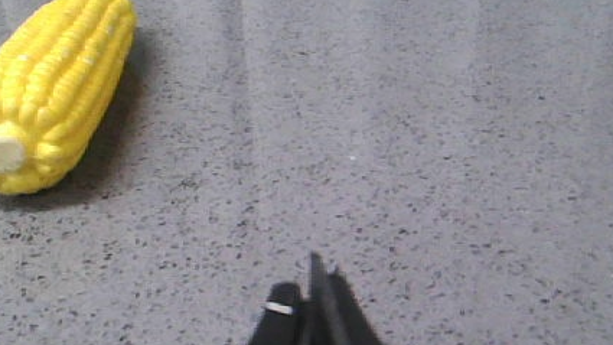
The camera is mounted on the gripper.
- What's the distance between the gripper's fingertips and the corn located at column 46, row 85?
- About 180 millimeters from the corn located at column 46, row 85.
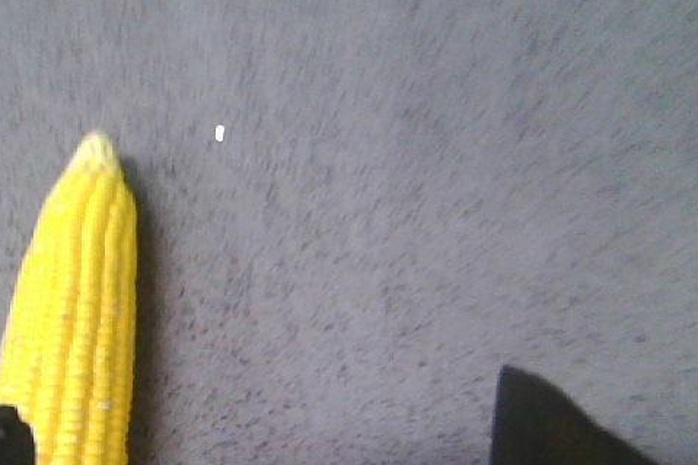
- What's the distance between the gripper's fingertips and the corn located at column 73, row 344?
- About 154 millimeters from the corn located at column 73, row 344.
